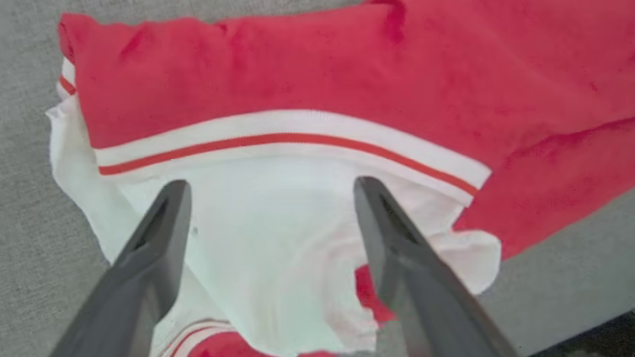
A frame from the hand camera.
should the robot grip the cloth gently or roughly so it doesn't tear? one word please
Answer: gently
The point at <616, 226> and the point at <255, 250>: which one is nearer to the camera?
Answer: point at <255, 250>
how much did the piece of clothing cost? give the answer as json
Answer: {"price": null, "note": "can't tell from the photo"}
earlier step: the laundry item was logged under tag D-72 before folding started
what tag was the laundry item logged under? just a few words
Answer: tag D-72
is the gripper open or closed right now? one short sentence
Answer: the gripper is open.
